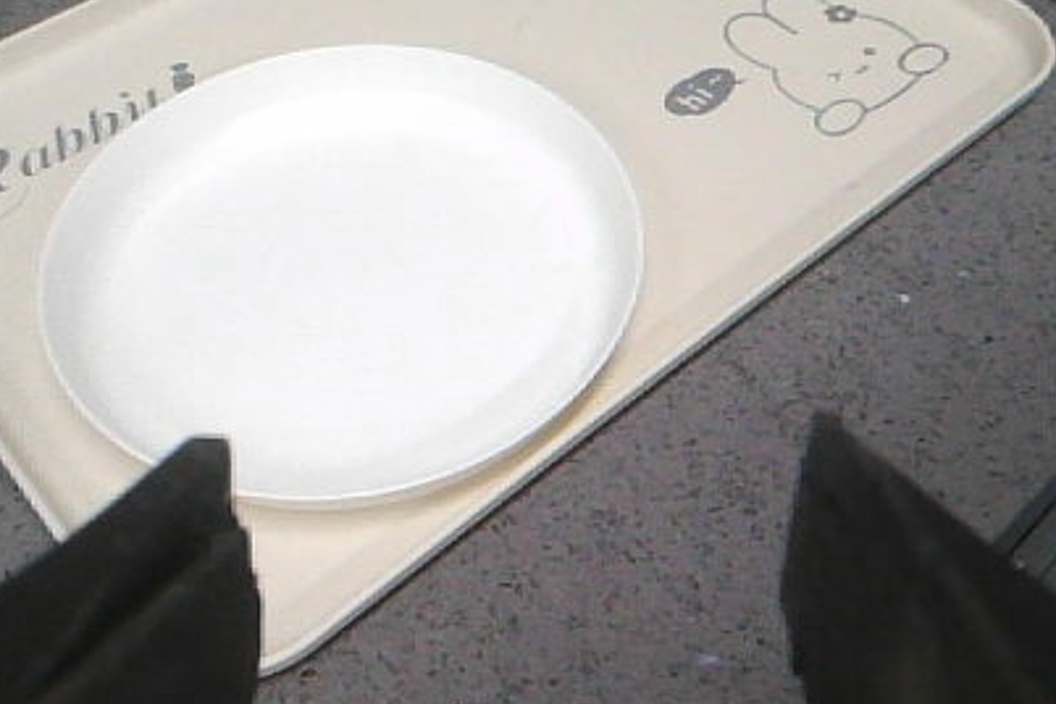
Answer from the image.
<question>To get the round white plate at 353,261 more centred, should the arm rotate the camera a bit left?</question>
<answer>Yes</answer>
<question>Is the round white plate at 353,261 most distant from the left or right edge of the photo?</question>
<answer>Right</answer>
